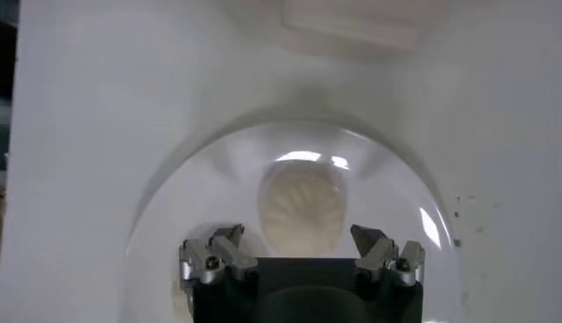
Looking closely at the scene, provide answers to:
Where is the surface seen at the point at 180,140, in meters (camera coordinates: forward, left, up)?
(0.264, 0.096, 0.020)

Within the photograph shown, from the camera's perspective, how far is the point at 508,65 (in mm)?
298

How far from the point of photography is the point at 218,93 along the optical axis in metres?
0.268

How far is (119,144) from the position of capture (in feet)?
0.849

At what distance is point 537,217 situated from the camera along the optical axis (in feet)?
0.990

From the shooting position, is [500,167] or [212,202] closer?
[212,202]

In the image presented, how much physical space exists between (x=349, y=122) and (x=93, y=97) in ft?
0.779

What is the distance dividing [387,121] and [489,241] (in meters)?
0.166

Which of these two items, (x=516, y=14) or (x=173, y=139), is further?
(x=516, y=14)

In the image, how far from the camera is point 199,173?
251mm

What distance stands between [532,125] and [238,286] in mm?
341

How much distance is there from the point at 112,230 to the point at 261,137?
0.158 metres

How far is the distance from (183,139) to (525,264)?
1.216 feet

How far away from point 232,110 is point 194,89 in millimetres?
39

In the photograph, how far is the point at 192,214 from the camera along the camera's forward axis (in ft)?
0.841

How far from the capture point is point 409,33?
287mm

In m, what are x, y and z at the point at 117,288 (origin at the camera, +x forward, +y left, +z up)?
(0.258, 0.151, -0.114)

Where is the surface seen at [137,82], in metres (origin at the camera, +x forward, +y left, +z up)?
(0.260, 0.134, 0.073)

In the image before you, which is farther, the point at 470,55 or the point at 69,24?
the point at 470,55

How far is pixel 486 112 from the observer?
29.5cm

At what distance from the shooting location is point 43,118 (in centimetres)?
25.3
